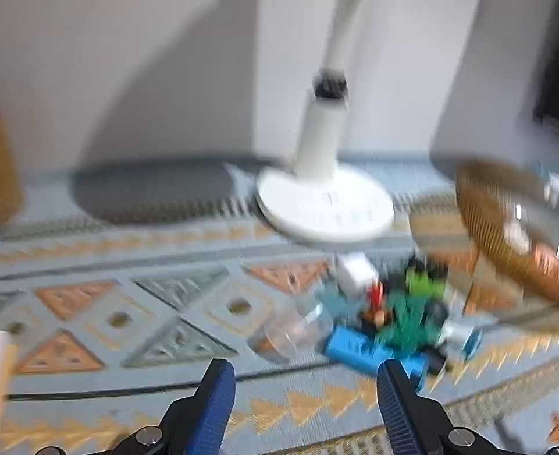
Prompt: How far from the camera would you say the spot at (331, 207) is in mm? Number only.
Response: 385

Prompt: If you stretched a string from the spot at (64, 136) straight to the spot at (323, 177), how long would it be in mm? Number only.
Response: 330

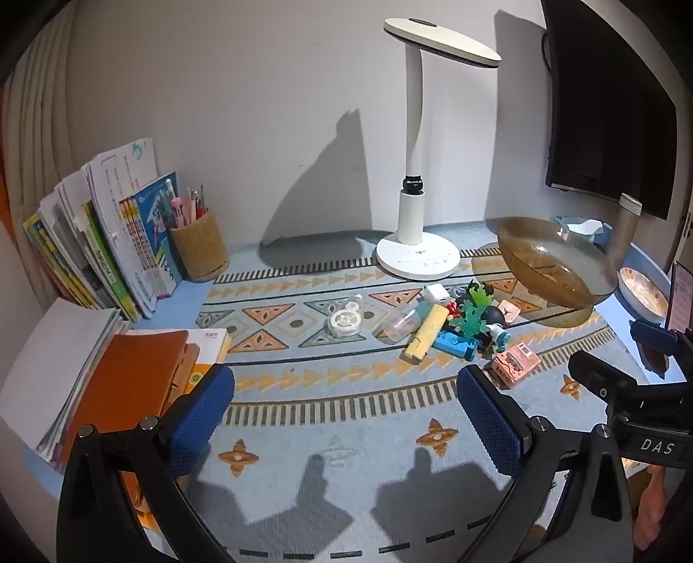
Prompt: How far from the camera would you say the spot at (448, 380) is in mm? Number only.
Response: 276

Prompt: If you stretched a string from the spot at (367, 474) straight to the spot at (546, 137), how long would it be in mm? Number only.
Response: 737

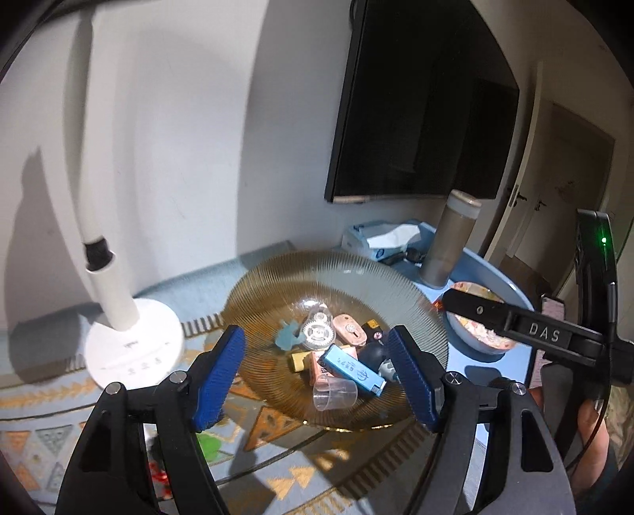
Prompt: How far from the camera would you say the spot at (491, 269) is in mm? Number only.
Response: 423

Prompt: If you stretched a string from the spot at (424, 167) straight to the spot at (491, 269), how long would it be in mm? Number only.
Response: 262

